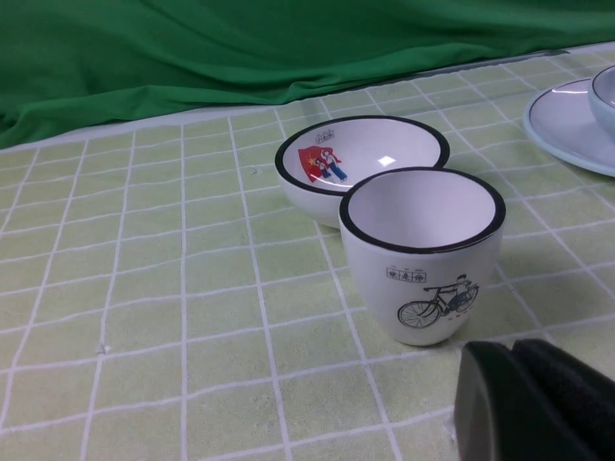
Query: How much further from the lens than the black-rimmed cup located at (423, 257) is the black-rimmed bowl located at (362, 154)?
A) 258 millimetres B) 369 millimetres C) 125 millimetres D) 180 millimetres
Result: D
Query: What's the z-distance of point (50, 89) from the camera?
A) 159 millimetres B) 607 millimetres C) 81 millimetres D) 311 millimetres
Result: B
Query: Is distance camera to point (210, 159) smaller than 1000 millimetres?
A) Yes B) No
Result: A
Query: What's the range from the camera to point (77, 132)?
A) 142 millimetres B) 603 millimetres C) 293 millimetres D) 69 millimetres
Result: B
Query: For the log: distance between the black-rimmed cup located at (423, 257) and the black-rimmed bowl located at (362, 154)?
A) 192 millimetres B) 95 millimetres C) 391 millimetres D) 795 millimetres
Result: A
Query: Give me the depth of point (608, 110).
A) 404 millimetres B) 822 millimetres C) 199 millimetres
Result: A
Query: Camera distance of point (598, 150)?
A) 1900 millimetres B) 431 millimetres C) 206 millimetres D) 905 millimetres
Result: B
